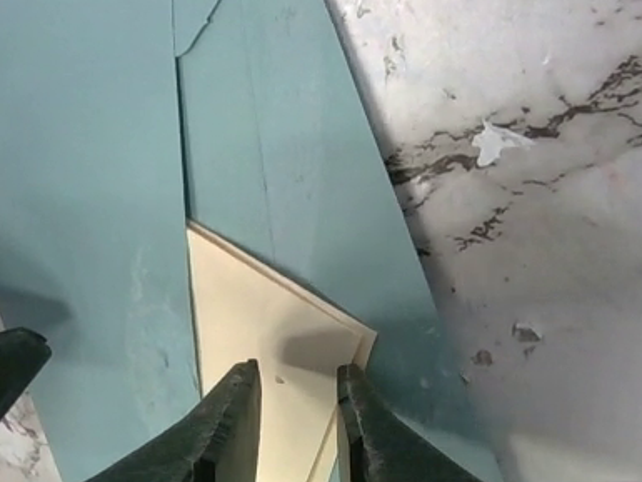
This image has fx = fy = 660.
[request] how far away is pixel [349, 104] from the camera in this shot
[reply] It's 12.6 cm away.
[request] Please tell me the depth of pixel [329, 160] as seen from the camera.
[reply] Around 13.3 cm.
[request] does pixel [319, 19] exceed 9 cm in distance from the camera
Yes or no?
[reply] yes
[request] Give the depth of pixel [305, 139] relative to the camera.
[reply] About 13.3 cm.
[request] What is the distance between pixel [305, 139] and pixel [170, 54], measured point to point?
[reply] I'd say 3.5 cm.
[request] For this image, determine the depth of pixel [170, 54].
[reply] 14.1 cm, roughly.
